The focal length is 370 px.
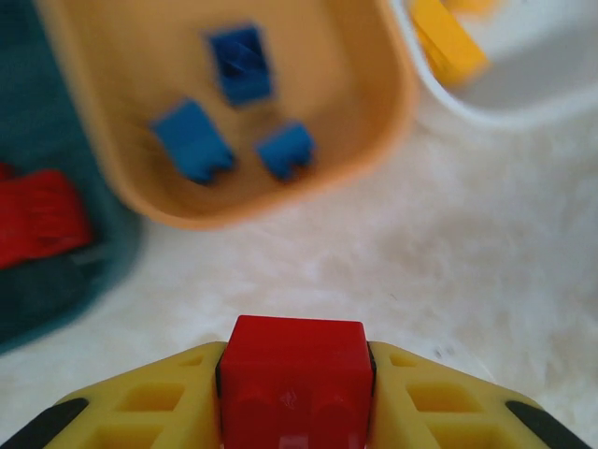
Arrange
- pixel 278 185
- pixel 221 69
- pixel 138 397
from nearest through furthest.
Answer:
pixel 138 397 < pixel 221 69 < pixel 278 185

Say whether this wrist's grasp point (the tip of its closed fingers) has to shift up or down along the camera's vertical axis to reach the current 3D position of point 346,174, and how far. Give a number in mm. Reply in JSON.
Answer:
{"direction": "up", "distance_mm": 61}

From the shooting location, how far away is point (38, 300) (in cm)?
24.3

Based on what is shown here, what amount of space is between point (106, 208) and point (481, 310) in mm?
262

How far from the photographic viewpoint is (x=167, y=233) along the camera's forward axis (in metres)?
0.248

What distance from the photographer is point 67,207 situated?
222 mm

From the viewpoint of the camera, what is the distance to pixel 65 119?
24.6 centimetres

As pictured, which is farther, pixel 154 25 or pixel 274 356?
pixel 154 25

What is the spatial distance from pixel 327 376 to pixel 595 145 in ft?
0.927

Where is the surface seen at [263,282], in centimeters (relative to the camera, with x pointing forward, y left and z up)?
(24.7, 2.0, -3.6)

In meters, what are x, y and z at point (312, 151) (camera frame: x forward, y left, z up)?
(0.219, -0.012, 0.045)

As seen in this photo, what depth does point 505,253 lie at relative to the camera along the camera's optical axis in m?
0.248

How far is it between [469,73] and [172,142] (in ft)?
0.619

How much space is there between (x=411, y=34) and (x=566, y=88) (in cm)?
14.1

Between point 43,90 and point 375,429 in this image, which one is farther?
point 43,90

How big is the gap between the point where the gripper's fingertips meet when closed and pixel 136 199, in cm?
12.7

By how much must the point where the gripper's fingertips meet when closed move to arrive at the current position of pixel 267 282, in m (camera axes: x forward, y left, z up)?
(0.154, 0.018, -0.003)

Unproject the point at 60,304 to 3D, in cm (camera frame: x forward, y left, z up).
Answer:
(24.1, 15.4, -5.1)

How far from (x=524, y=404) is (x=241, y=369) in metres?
0.051

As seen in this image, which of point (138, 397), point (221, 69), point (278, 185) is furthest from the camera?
point (278, 185)

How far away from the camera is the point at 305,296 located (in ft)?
0.811

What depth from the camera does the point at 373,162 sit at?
184mm

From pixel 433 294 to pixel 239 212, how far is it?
0.147 m

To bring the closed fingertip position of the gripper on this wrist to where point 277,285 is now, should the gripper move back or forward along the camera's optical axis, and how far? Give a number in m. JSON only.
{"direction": "forward", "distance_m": 0.154}

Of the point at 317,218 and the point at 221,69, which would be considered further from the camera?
the point at 317,218

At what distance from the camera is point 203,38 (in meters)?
0.248

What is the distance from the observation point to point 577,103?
0.822 feet
